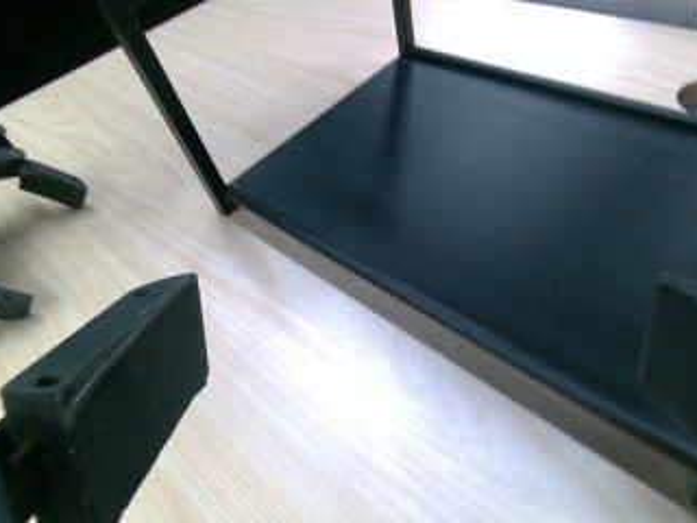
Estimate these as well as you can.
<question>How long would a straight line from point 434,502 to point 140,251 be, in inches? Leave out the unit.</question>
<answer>8.4</answer>
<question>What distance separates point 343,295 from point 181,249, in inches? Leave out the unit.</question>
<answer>4.1</answer>
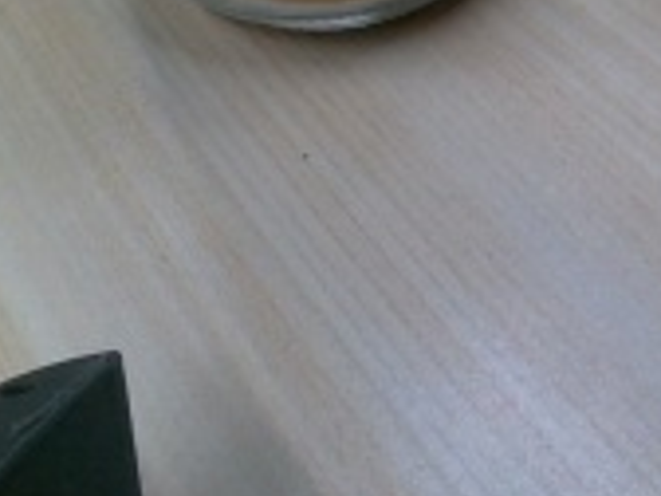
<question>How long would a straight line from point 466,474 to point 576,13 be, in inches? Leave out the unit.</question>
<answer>4.0</answer>
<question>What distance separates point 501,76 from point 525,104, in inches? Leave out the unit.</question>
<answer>0.3</answer>
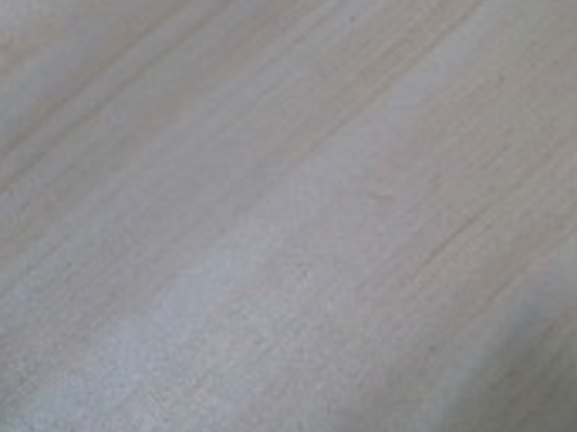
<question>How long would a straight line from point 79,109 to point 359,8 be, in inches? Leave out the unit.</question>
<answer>2.5</answer>
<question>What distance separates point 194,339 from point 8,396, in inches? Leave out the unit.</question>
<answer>1.2</answer>
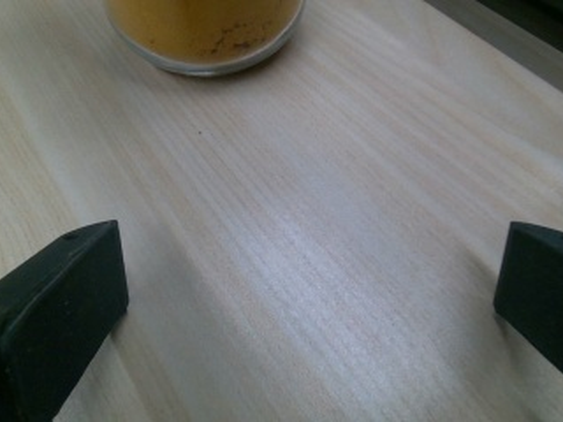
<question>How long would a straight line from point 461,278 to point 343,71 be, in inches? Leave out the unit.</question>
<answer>4.2</answer>
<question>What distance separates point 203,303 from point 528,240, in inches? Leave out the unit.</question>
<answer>3.8</answer>
